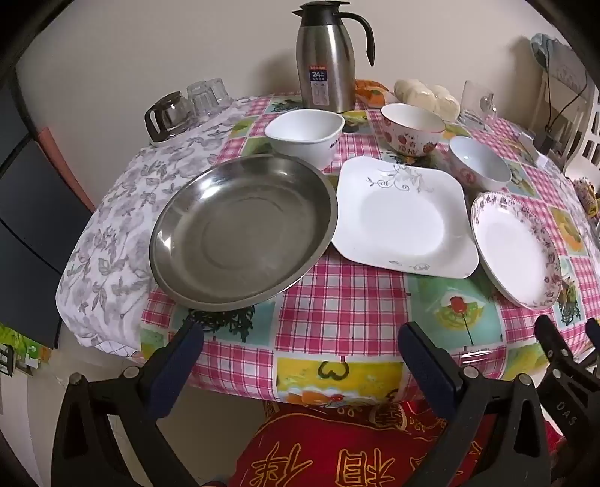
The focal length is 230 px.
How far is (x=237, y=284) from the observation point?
0.236m

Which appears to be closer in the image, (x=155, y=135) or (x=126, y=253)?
(x=126, y=253)

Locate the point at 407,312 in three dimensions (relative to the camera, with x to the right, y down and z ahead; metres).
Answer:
(0.103, 0.053, 0.198)

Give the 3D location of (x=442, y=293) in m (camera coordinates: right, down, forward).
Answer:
(0.148, 0.037, 0.203)

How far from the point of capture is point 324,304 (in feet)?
0.701

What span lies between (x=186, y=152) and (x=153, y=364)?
48.6 centimetres

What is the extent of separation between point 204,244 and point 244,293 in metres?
0.096

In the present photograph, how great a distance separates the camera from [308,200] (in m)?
0.284

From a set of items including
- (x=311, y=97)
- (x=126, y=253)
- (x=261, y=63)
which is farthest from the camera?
(x=261, y=63)

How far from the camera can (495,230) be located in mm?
225

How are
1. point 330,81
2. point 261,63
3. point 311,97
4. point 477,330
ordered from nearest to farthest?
1. point 477,330
2. point 330,81
3. point 311,97
4. point 261,63

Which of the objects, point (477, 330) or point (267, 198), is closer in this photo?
point (477, 330)

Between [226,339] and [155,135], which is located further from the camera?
[155,135]

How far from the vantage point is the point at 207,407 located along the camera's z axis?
62.4 centimetres

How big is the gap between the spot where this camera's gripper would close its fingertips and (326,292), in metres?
0.094

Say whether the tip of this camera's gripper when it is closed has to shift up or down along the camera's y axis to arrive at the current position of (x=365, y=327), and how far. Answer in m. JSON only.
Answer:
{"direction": "down", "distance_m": 0.029}

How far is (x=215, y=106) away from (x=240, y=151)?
0.236 meters

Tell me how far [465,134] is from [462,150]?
16.7 cm

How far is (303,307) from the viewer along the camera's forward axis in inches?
8.42

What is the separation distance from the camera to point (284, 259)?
0.814 ft

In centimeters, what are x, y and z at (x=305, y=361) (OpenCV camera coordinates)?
(0.5, 9.2, 18.7)

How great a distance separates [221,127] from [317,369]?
53.6 cm

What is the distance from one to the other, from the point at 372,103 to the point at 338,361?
50.7 centimetres

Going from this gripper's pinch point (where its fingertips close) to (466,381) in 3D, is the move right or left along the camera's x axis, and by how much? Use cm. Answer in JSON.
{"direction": "right", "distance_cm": 5.8}

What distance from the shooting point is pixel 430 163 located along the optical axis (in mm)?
312

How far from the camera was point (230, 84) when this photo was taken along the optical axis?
53.8 cm

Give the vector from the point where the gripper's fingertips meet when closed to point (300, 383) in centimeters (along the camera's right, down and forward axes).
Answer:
(0.2, 7.8, 5.3)
